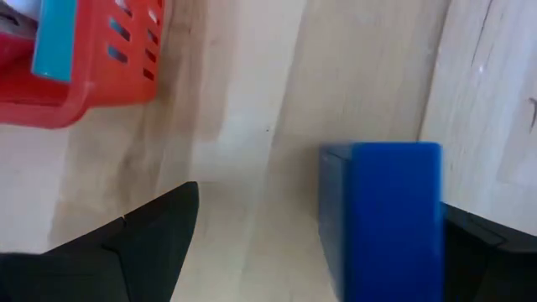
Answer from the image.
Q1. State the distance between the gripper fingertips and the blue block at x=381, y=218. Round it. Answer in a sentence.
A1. I estimate 5cm.

